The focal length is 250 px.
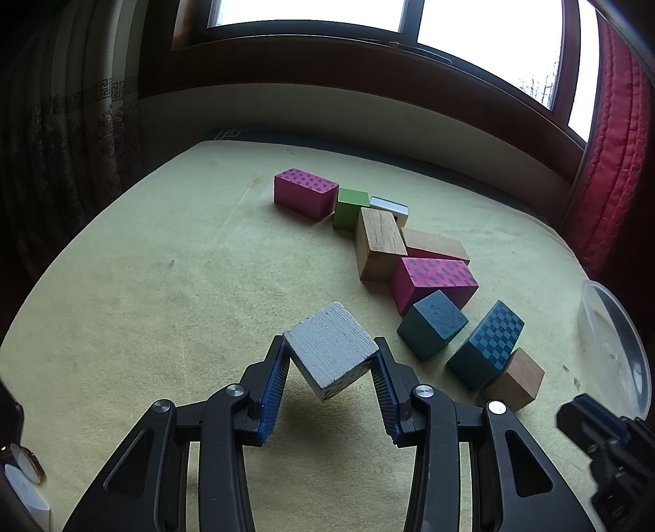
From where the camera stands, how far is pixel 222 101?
15.98 inches

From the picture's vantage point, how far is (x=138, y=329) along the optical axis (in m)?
0.126

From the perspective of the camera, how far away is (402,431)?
65 millimetres

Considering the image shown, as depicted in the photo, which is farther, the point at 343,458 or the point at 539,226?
the point at 539,226

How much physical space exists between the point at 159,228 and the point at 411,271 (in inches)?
8.77

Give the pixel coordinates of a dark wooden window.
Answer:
(368,24)

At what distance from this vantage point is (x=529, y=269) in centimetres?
24.4

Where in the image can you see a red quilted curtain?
[614,163]

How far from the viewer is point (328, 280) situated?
7.18 inches

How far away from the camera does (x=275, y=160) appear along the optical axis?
0.335 m

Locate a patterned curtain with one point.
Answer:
(73, 122)

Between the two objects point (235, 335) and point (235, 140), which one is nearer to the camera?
point (235, 335)

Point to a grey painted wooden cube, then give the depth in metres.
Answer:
(329, 354), 0.096 metres

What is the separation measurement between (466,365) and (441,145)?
47.1 centimetres

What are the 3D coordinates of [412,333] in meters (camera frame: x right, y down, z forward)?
(0.052, 0.035, 0.145)

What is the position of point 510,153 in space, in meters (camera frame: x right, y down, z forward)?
(0.413, -0.279, 0.404)

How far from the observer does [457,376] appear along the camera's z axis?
0.138 metres

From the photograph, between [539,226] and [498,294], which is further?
[539,226]

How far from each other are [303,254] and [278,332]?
0.075m

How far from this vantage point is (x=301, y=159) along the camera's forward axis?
346 mm

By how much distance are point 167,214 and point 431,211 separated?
0.305 meters
